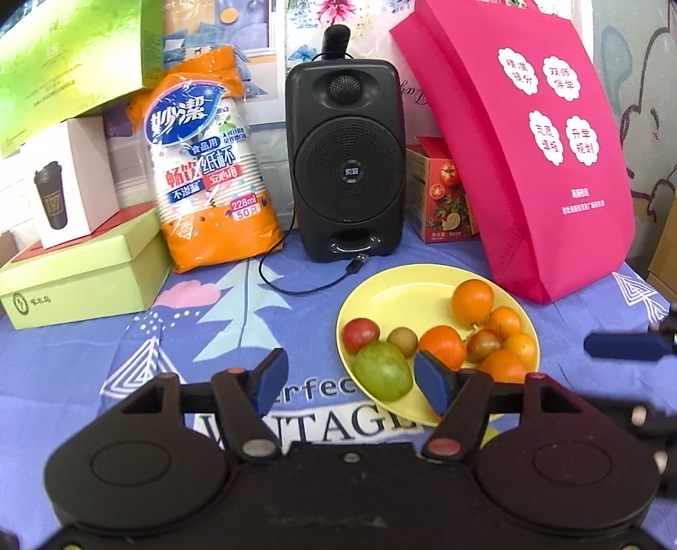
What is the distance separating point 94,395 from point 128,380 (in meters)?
0.041

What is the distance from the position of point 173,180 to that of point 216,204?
0.062 m

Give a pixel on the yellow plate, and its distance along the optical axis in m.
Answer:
(381, 292), 0.317 m

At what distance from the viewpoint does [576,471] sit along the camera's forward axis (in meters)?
0.042

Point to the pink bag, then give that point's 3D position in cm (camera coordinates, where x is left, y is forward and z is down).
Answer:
[521, 169], at (-17.0, 26.9, -10.9)

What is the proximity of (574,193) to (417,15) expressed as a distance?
0.301 m

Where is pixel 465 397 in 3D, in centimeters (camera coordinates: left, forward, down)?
(-3.3, 8.1, 3.4)

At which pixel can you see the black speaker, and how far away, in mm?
[345,161], 312 mm

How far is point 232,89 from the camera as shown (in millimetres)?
316

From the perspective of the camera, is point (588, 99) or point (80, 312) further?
point (588, 99)

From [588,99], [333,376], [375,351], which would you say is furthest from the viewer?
[588,99]

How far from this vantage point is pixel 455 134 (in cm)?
31.5

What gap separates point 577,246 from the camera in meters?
0.304

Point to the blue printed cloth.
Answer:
(85,360)

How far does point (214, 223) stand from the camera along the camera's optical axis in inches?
13.47

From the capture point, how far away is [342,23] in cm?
32.1

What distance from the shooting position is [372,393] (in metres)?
0.219

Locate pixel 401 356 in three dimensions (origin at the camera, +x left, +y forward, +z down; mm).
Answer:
(-38, 229, 58)

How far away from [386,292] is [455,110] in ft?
0.708

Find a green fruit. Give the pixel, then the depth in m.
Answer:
(383, 377), 0.217 m

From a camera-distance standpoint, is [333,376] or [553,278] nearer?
[333,376]

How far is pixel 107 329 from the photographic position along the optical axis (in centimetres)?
27.5
